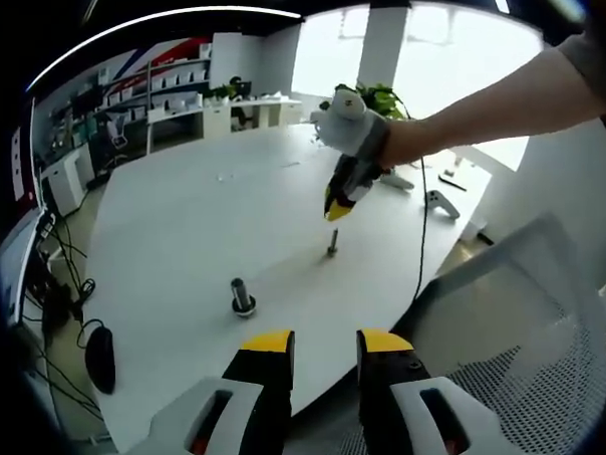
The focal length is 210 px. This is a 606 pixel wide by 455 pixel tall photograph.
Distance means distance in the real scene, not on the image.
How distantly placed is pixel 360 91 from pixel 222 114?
233.4cm

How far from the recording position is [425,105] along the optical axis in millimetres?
2081

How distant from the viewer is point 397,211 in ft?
1.787

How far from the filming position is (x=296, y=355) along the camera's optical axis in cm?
24.3

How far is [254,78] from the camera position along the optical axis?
14.207 feet

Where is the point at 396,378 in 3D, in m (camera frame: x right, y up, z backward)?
(0.034, -0.056, -0.059)

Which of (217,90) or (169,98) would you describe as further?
(169,98)

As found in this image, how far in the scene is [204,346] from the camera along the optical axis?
0.236 m

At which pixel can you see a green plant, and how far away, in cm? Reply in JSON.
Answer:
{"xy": [380, 97], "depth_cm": 85.7}

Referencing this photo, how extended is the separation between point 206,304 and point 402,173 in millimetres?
832

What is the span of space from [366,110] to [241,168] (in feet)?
1.787

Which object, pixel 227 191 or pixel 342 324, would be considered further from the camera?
pixel 227 191

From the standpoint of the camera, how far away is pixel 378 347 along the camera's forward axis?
0.267 feet

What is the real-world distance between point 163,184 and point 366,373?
0.737m

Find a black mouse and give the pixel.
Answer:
(99, 356)

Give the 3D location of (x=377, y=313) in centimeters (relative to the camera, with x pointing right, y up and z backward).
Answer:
(11.5, -13.4, -29.7)

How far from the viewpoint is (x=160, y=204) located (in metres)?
0.491

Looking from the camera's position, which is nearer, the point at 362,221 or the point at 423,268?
the point at 423,268

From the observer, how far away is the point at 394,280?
351mm
